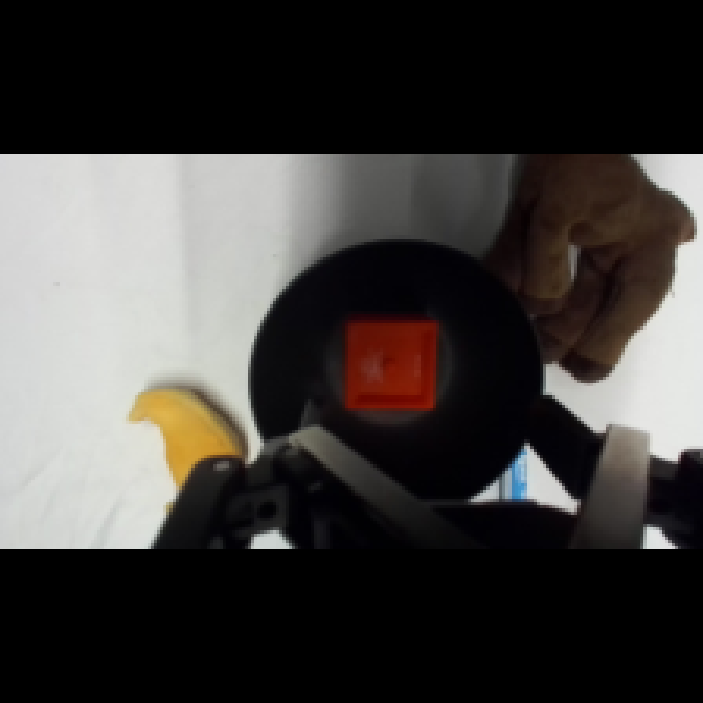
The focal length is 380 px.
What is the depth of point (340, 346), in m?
0.276
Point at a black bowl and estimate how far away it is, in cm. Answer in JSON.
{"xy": [491, 375], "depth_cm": 25.8}
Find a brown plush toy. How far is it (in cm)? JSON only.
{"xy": [629, 233], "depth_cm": 22.4}
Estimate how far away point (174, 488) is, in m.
0.305
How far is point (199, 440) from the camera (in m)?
0.267
